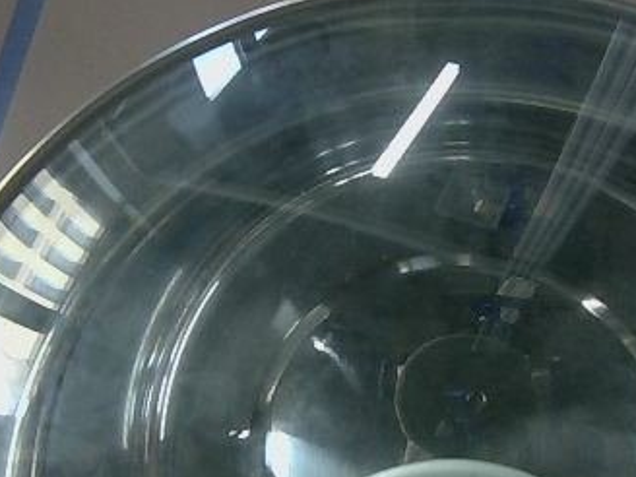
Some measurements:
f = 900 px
- What distance separates the spot at pixel 421,90 from the camera? In cm, please. Roughly is fine.
= 21
- For this image, is the spot at pixel 295,111 less than 30 centimetres away from the camera? Write 1 for yes and 0 for no.
= 1
- Please report the distance between the lens and the spot at pixel 454,326. In cm, please. Roughly is fine.
= 27
